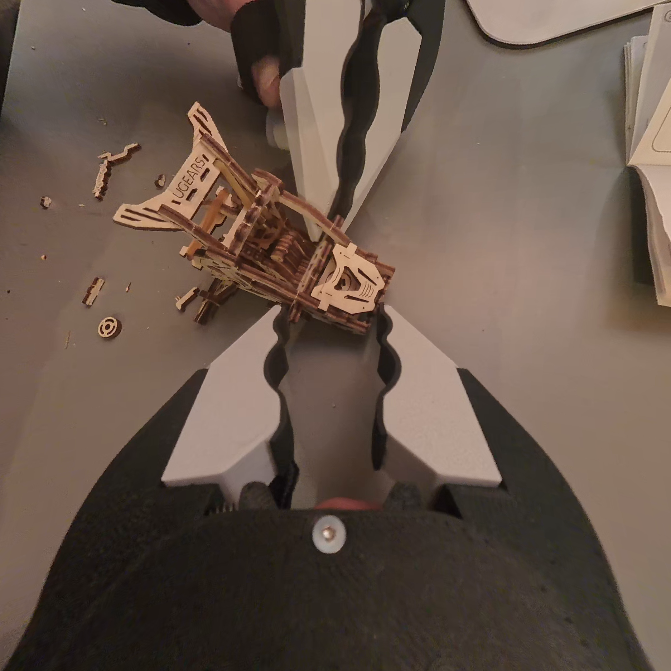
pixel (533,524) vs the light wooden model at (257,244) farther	the light wooden model at (257,244)
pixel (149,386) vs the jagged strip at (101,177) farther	the jagged strip at (101,177)
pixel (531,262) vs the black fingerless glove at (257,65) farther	pixel (531,262)
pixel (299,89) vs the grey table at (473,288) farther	the grey table at (473,288)
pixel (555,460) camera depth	127 mm
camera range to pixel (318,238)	142 mm
